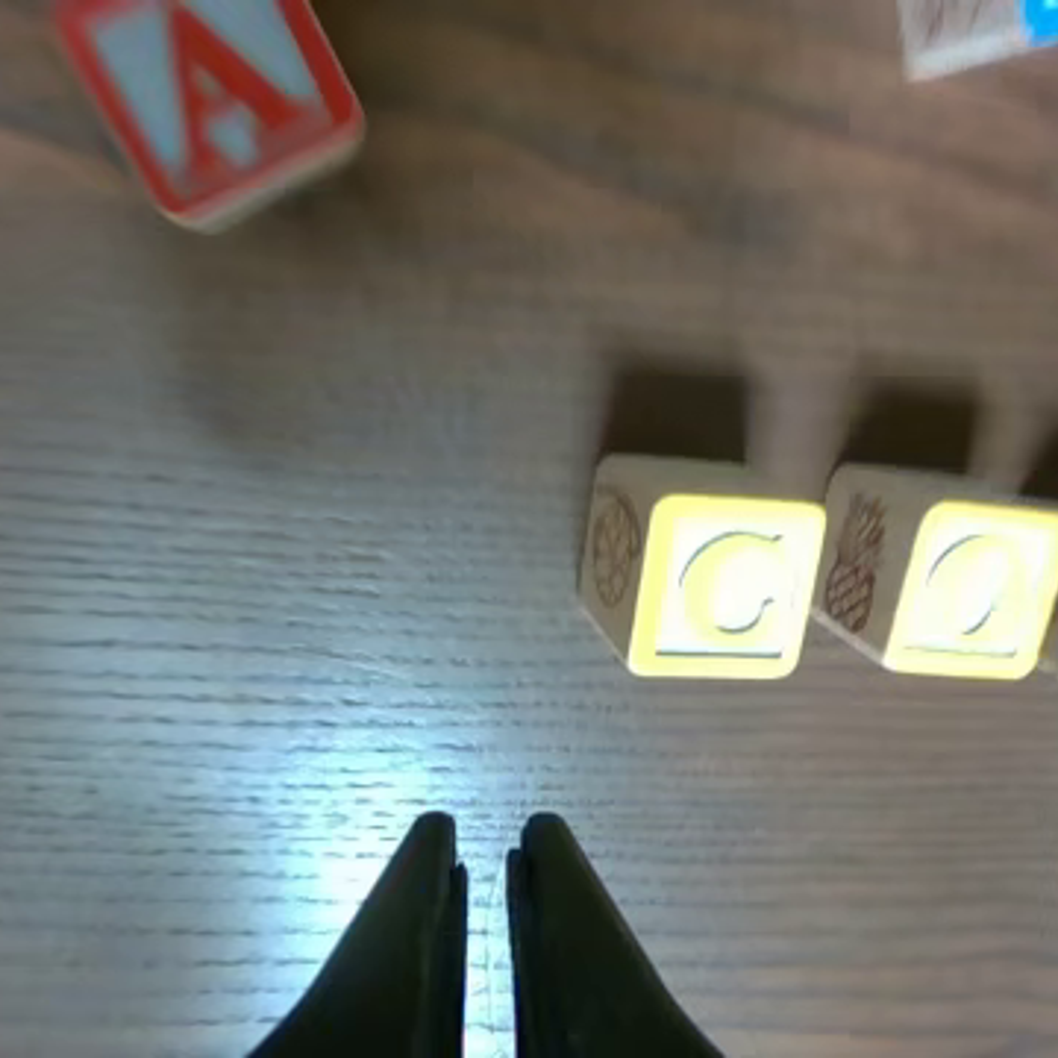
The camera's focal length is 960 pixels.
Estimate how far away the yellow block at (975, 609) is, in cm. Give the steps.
Actual span: about 3.0 cm
Opposite edges: (958, 675), (1002, 507)
Span in pixels = sqrt((1002 - 958)^2 + (675 - 507)^2) = 174 px
Distance = focal length * actual span / span in pixels = 960 * 3.0 / 174 = 16.6 cm
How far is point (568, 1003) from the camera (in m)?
0.062
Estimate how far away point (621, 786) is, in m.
0.194
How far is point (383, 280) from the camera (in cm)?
15.9
